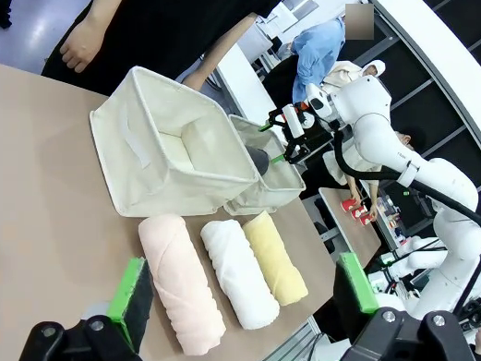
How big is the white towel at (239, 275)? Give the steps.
Physical size ≈ 21.3 cm
Endpoints: (213, 221), (264, 326)
Apparent size = √((264 − 213)² + (326 − 221)²) = 117 px
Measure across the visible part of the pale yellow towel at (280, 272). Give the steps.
Physical size ≈ 20.6 cm
Endpoints: (253, 219), (295, 301)
Apparent size = √((295 − 253)² + (301 − 219)²) = 92 px
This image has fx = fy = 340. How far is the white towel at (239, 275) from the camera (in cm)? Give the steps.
Distance = focal length × physical size ÷ apparent size = 340 × 21.3 ÷ 117 = 61.9 cm
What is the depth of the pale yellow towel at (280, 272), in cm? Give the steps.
Distance = focal length × physical size ÷ apparent size = 340 × 20.6 ÷ 92 = 76.1 cm
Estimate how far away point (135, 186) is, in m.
0.501
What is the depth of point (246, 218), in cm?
83.8
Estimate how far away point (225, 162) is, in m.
0.728
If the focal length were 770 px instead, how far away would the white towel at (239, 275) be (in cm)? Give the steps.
Distance = focal length × physical size ÷ apparent size = 770 × 21.3 ÷ 117 = 140.2 cm
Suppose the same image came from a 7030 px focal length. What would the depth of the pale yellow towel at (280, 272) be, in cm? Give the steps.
Distance = focal length × physical size ÷ apparent size = 7030 × 20.6 ÷ 92 = 1574.1 cm
